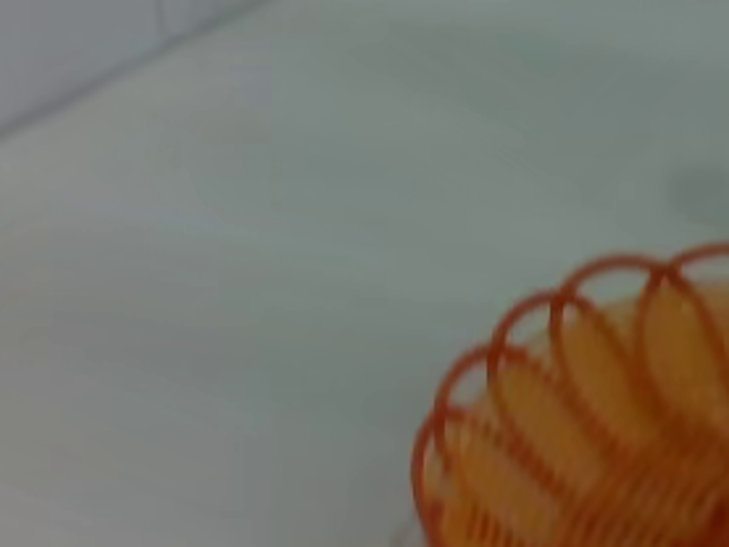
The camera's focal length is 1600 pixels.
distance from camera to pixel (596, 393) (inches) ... 16.2
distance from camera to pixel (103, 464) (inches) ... 17.5
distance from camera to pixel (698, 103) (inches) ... 25.8
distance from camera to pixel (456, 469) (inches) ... 14.5
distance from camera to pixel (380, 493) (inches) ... 16.9
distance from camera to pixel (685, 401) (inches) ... 16.7
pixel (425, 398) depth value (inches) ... 18.4
